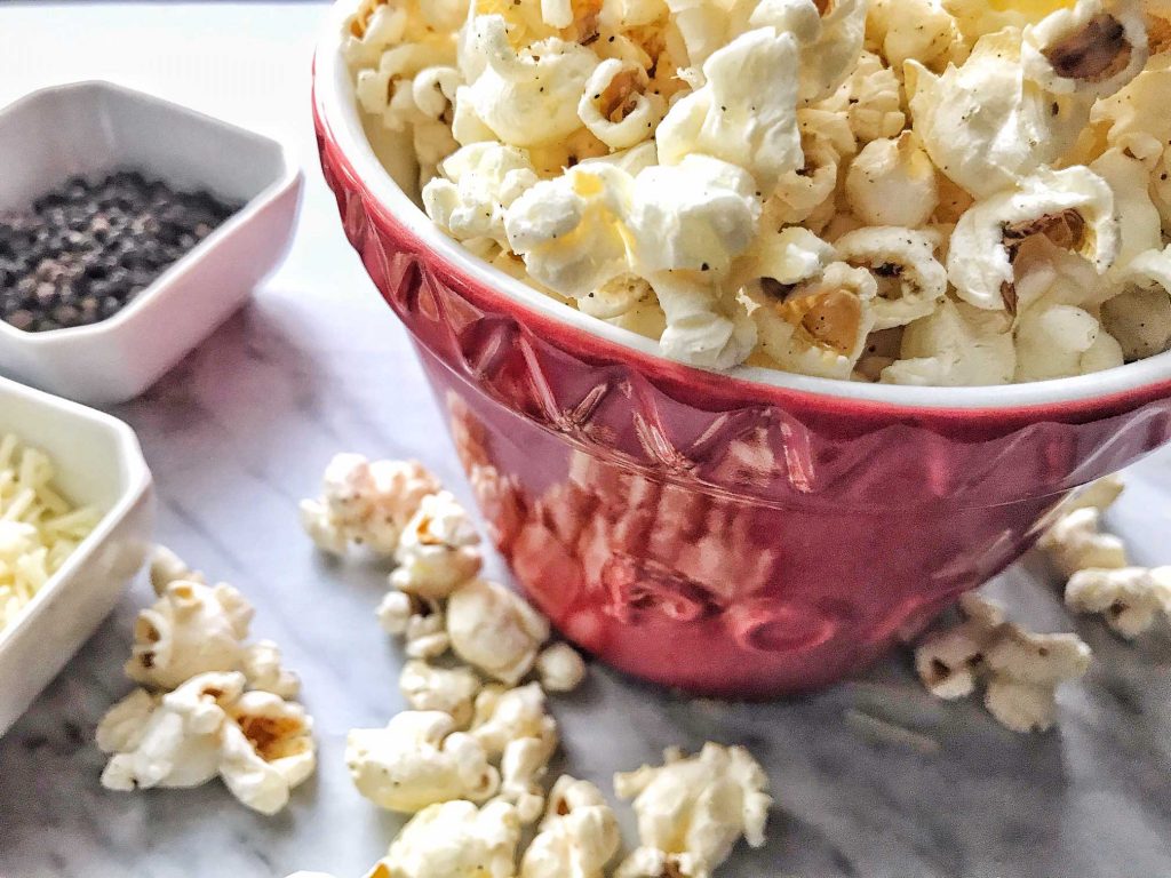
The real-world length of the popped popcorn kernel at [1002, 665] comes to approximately 3.0cm.
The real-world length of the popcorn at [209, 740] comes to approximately 3.7cm.
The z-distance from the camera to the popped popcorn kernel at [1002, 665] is 30.7cm.
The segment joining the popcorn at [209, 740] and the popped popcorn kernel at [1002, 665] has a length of 14.3cm.
